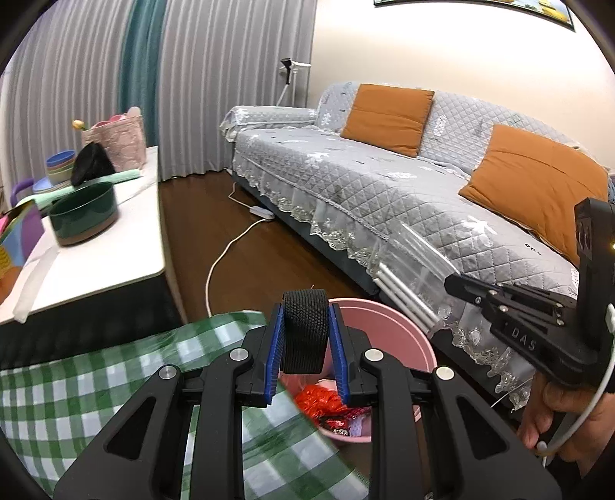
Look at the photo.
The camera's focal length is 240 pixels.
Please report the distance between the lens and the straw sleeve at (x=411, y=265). Roughly 21.8cm from the viewpoint.
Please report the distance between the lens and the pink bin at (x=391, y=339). Roughly 39.6cm from the viewpoint.
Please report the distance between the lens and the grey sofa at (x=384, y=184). Roughly 58.6cm from the viewpoint.
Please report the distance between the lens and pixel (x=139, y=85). Roughly 110.1cm from the viewpoint.
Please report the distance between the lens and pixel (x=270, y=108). Roughly 146.9cm from the viewpoint.
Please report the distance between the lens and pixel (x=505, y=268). Roughly 35.7cm from the viewpoint.
